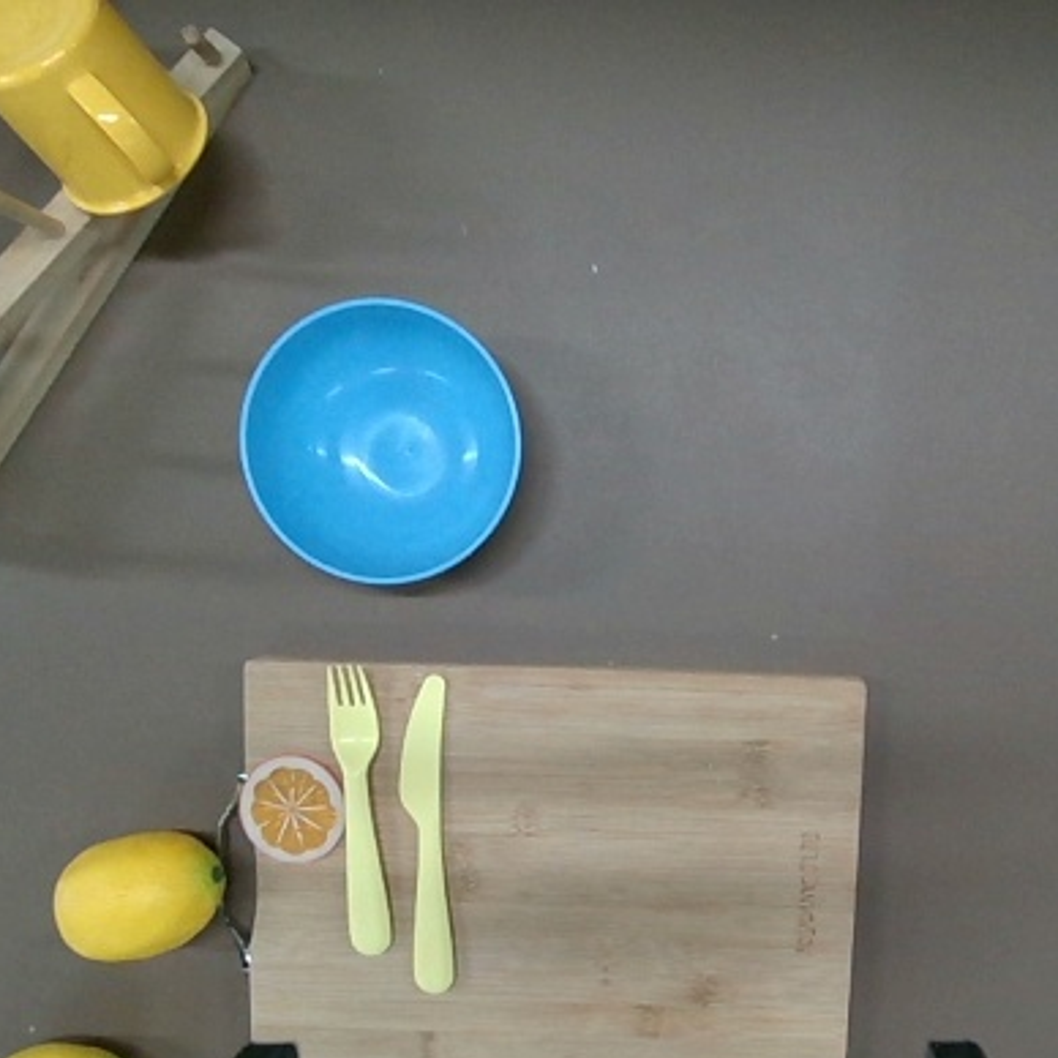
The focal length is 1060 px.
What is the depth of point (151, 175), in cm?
46.1
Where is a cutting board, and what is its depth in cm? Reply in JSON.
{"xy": [617, 901], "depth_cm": 57.2}
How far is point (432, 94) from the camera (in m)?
0.535
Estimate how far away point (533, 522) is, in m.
0.561
